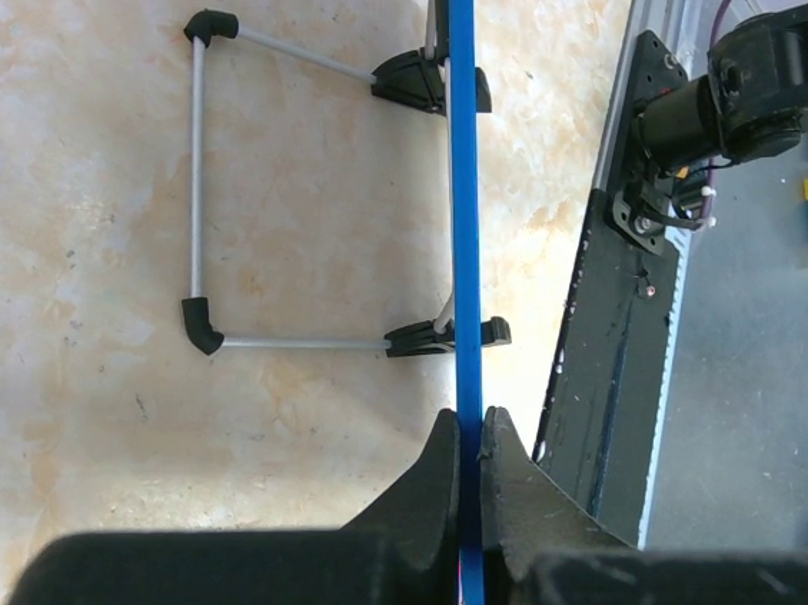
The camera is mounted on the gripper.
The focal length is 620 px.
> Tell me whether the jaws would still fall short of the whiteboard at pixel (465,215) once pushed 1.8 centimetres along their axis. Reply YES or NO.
YES.
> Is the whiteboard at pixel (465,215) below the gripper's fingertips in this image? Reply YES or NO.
NO.
